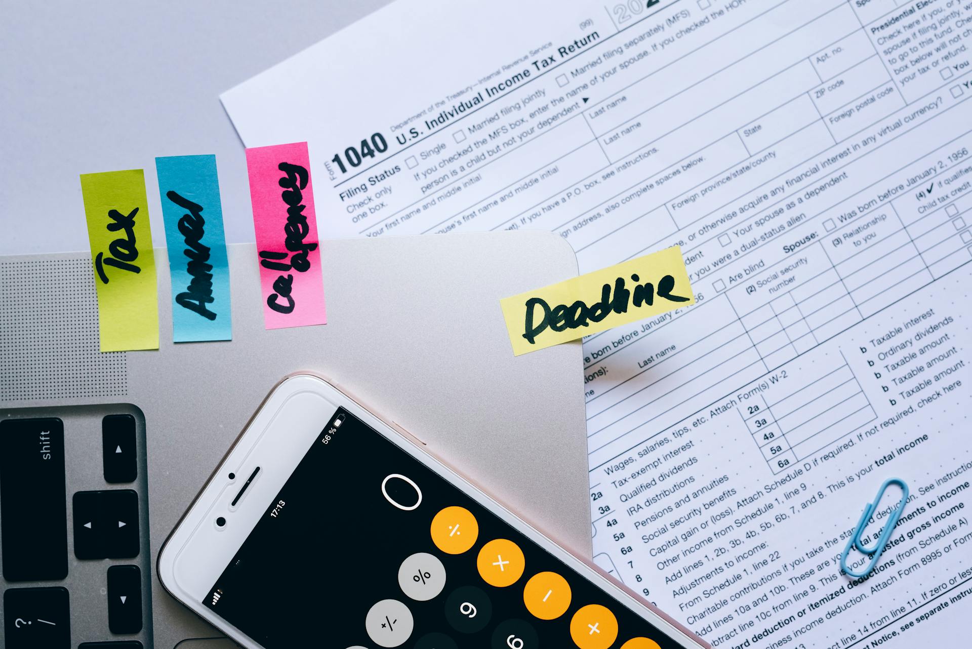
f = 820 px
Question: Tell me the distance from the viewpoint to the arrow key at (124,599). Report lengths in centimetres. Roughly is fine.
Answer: 20 cm

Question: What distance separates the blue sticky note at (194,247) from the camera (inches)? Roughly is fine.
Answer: 8 in

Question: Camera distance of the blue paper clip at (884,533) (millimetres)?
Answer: 228 mm

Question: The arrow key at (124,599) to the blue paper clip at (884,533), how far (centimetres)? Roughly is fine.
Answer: 20 cm

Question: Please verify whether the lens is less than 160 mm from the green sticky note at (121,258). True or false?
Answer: false

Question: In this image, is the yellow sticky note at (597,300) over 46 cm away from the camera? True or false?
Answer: false

